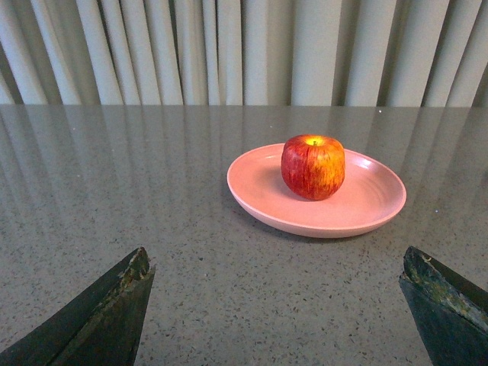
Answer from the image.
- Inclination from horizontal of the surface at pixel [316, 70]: 85°
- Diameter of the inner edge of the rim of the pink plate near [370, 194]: 7.3 inches
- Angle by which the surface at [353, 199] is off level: 4°
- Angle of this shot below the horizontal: 29°
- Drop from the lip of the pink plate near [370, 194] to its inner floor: 1.0 inches
